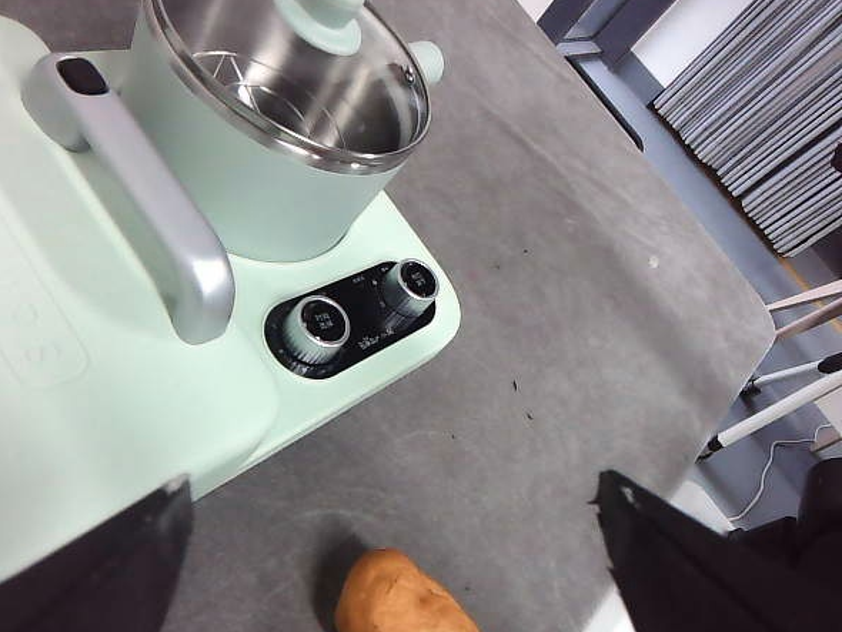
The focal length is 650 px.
Question: Would the hand remain short of the steel knob at (317, 324) following a 100 mm forward move along its axis?
Answer: Yes.

Question: What lateral correction lines the TCP up with the lid knob at (323, 20)?
Answer: Left: 37 mm.

Question: In the end effector frame, what up/down move lines me up with the lid knob at (323, 20)?
Answer: Up: 106 mm.

Question: What's the forward offset of the lid knob at (323, 20) from the fingertips along the tool axis?
Answer: 251 mm.

Question: What left-right shift would put the TCP in line with the steel knob at (317, 324)?
Answer: Left: 44 mm.

